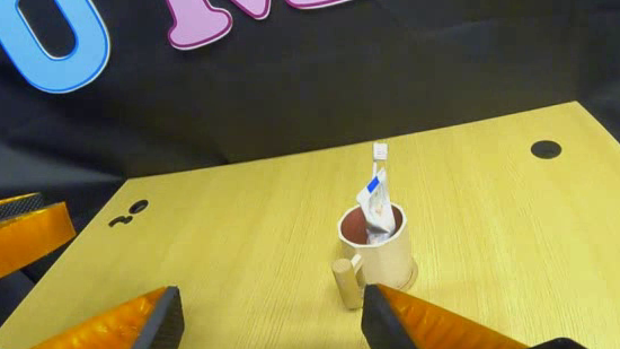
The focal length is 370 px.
**quick q: the point at (504, 200) farther from cam than the point at (238, 214)? True or false?**
False.

**From the camera's viewpoint, is the point at (5, 79) closer in than the point at (31, 180)? True or false?**
True.

**depth from camera for the point at (430, 284)
(Unit: centimeters) Number only.**
41.0

**Tell me the distance from the viewpoint to the point at (407, 50). (Unit: centimeters) Number only.**
55.2

**How far back from the lens is the point at (350, 43)? (Unit: centimeters) Number only.**
54.9

**Can you estimate how far the point at (430, 284) is from the point at (350, 43)? (Unit: centimeters) Number only.**
42.2

**For the log: distance between the point at (407, 50) and the point at (504, 200)? (Unit: centimeters) Number only.**
31.0

